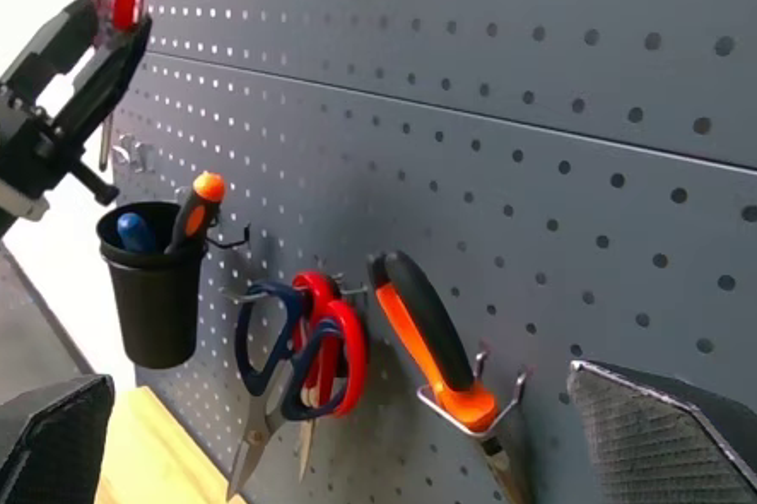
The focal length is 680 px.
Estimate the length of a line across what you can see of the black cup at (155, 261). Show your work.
Actual size ≈ 12.6 cm
Edge pixels: (141, 203), (181, 362)
Size in the image = √((181 − 141)² + (362 − 203)²) = 164 px
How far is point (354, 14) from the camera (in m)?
0.354
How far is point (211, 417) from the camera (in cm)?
70.3
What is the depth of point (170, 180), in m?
0.617
